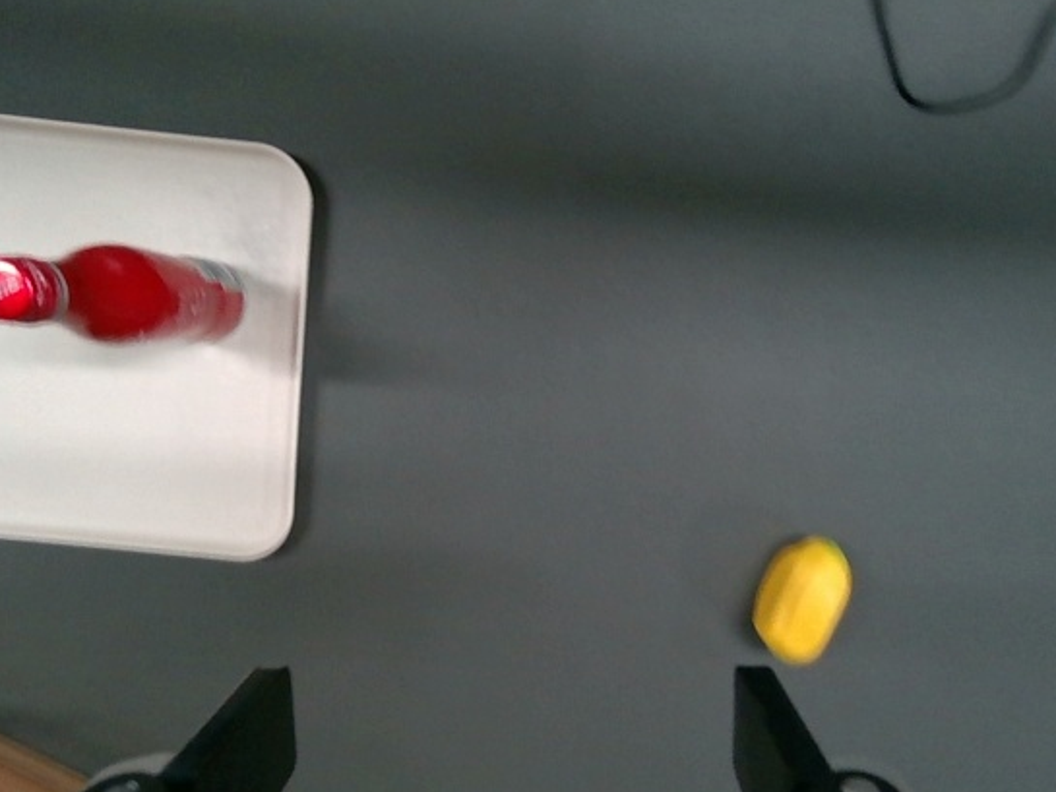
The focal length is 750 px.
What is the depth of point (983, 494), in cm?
51.6
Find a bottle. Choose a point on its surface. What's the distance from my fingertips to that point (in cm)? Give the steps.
Where the fingertips would meet: at (504, 681), depth ≈ 15.5 cm
Bottle: at (113, 293), depth ≈ 35.0 cm
Forward = object depth − fingertip depth = 35.0 − 15.5 = 19.5 cm
Right of the fingertips ≈ -19.7 cm
Down from the fingertips ≈ -11.6 cm
Straight-line distance = √(forward² + right² + down²) = √(19.5² + (-19.7)² + (-11.6)²) = 30.0 cm
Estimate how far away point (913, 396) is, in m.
0.505
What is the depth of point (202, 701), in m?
0.510
